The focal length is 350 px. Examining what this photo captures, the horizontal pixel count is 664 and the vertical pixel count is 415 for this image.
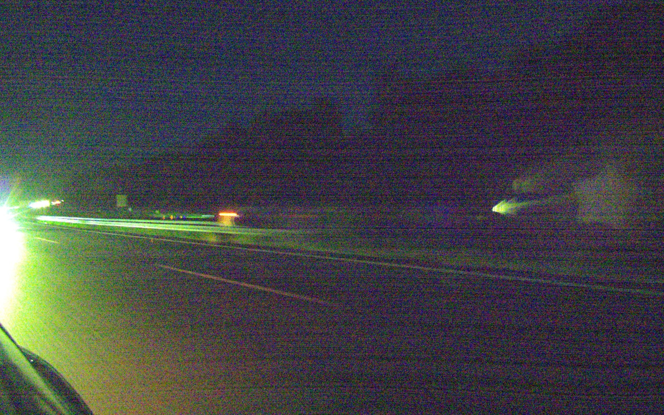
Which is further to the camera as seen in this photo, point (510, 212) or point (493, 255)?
point (510, 212)

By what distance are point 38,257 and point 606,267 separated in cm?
1679

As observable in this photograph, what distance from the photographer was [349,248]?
11885 millimetres

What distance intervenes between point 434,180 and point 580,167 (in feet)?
38.2

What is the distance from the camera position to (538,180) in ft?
96.9

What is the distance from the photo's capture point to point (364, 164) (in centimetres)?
3959

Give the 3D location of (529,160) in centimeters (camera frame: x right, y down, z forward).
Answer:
(1733, -381, 2952)

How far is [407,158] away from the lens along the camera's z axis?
3965cm

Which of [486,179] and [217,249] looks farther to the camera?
[486,179]

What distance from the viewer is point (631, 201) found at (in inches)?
968

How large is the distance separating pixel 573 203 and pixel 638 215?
13.1 ft

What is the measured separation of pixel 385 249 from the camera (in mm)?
11067

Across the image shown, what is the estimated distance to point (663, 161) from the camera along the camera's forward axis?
23825 mm

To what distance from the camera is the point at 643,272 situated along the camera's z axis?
706 centimetres

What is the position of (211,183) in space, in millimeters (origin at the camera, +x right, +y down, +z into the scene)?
(-21075, -4095, 62869)

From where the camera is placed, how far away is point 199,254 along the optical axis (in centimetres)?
1233

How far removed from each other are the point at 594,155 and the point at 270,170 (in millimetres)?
41413

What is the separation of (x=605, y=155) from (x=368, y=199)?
69.6ft

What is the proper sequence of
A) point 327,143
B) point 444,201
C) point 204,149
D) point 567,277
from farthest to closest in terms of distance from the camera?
point 204,149 > point 327,143 > point 444,201 > point 567,277

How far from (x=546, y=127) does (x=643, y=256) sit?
2806cm

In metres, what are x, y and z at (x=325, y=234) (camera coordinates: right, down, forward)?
(-0.04, 1.05, 12.97)

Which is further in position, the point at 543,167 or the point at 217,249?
the point at 543,167

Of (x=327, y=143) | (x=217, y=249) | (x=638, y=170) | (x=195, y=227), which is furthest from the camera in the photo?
(x=327, y=143)
